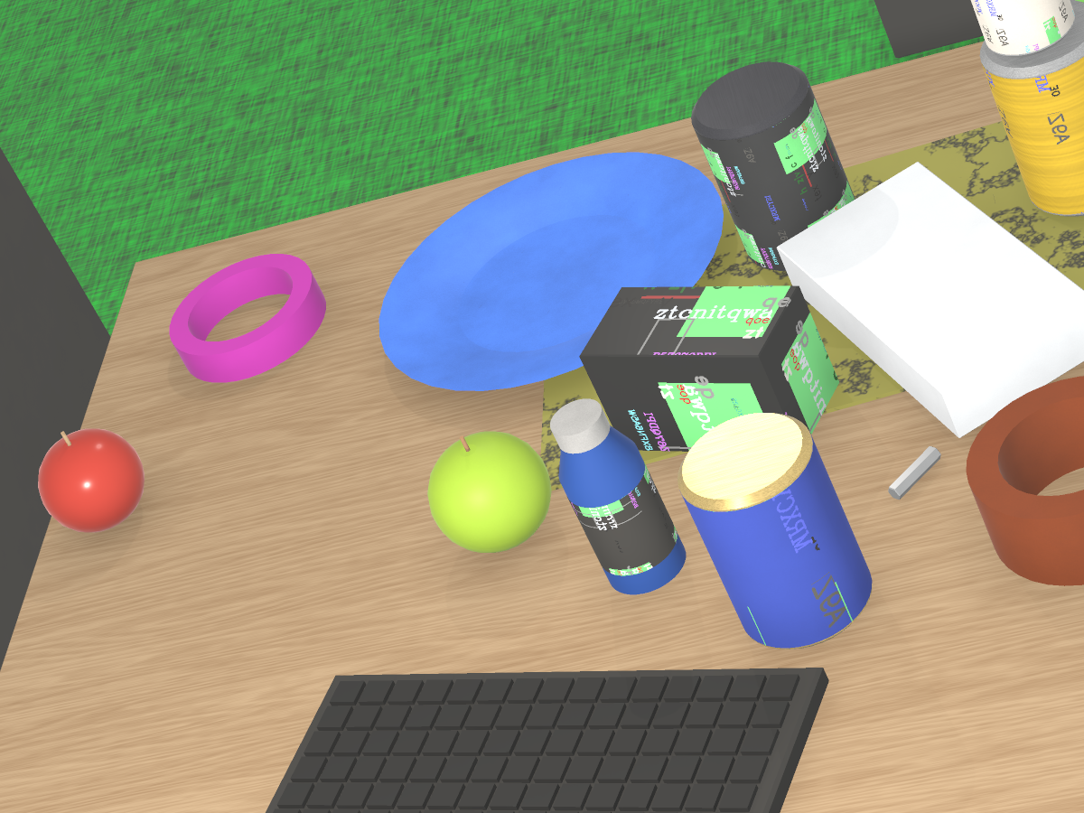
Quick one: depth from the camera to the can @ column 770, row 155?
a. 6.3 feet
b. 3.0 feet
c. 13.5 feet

a

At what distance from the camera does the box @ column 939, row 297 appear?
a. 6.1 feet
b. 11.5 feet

a

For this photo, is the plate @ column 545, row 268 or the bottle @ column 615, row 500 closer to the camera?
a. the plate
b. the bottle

b

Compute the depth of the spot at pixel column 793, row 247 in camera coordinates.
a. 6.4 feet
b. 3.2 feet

a

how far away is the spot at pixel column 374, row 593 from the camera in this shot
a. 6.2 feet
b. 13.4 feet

a

